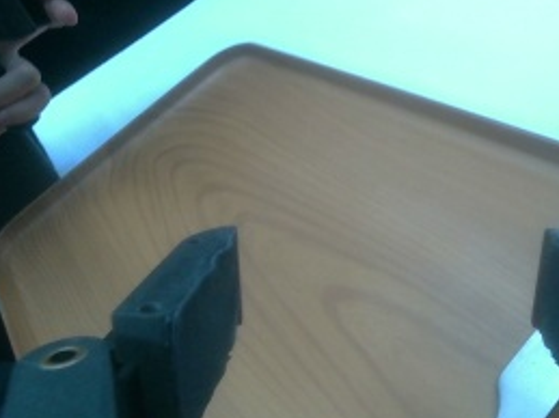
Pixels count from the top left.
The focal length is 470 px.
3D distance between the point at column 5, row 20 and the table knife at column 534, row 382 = 287mm
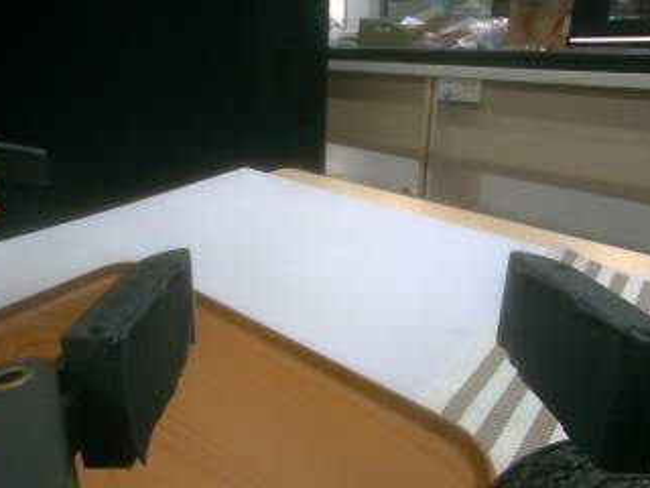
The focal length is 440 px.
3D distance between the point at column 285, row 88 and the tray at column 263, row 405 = 1227mm
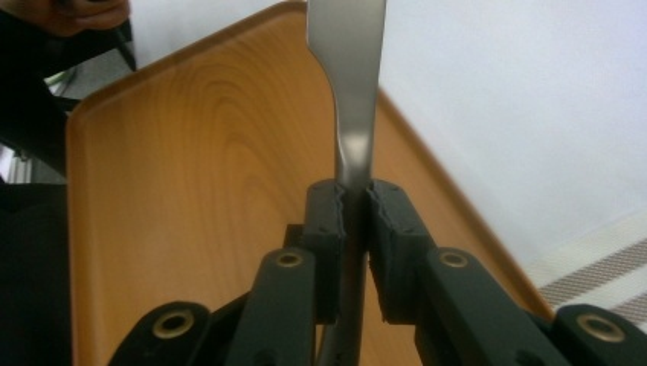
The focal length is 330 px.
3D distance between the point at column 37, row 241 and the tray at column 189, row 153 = 147mm
